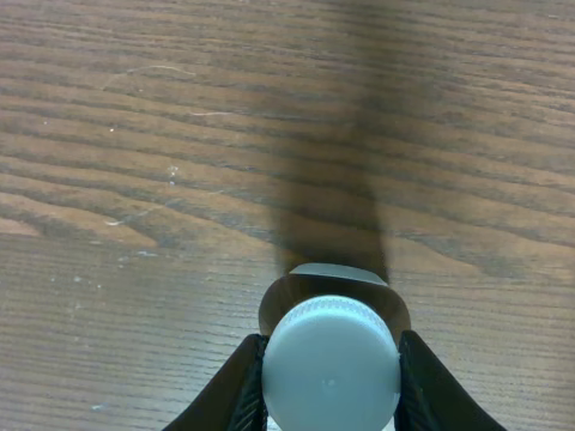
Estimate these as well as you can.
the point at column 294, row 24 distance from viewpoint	203 mm
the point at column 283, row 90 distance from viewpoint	201 mm
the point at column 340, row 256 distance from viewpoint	192 mm
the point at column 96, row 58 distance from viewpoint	213 mm
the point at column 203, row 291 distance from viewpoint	197 mm
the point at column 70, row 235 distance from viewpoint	206 mm
